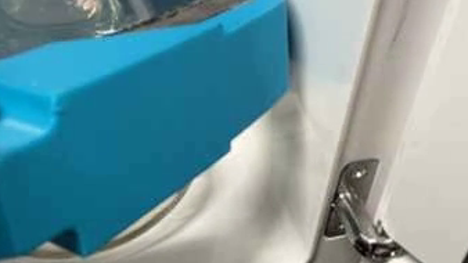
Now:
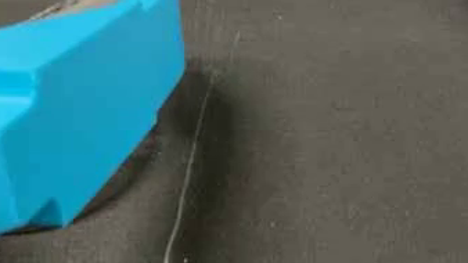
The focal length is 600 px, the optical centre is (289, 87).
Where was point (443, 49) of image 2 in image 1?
out of view
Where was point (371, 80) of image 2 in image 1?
out of view
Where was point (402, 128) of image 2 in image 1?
out of view
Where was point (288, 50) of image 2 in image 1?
out of view
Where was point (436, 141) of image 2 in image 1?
out of view
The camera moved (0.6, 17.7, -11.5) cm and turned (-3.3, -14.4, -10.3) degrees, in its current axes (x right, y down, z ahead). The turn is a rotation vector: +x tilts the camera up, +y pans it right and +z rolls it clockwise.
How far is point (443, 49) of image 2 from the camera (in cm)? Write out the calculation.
Match in image 1: out of view, so can't triangulate
Depth ≈ 24.7 cm
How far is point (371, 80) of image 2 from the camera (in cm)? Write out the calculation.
Match in image 1: out of view, so can't triangulate
Depth ≈ 22.9 cm
